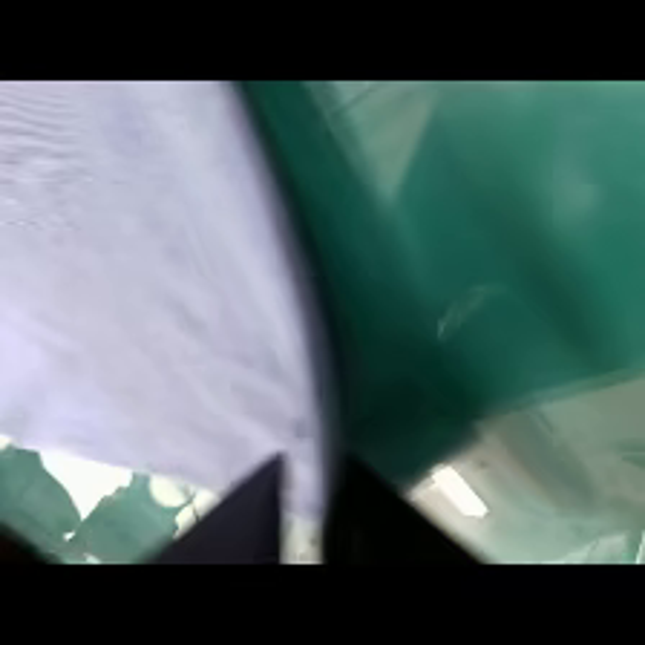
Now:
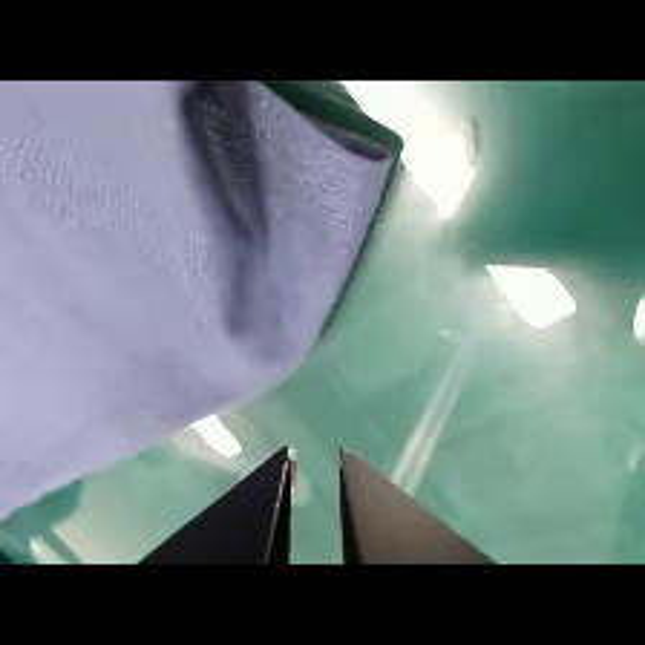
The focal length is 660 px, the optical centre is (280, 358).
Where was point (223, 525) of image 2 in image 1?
on the gripper
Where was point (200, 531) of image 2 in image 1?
on the gripper
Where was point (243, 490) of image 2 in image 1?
on the gripper
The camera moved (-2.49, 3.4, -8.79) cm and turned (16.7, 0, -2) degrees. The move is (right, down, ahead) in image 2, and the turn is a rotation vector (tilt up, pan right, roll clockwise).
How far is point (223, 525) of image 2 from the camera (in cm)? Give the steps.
In image 1: it moves with the camera, so can't triangulate
Depth by eye ≈ 14.3 cm
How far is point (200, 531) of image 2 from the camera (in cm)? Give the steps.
In image 1: it moves with the camera, so can't triangulate
Depth by eye ≈ 14.1 cm
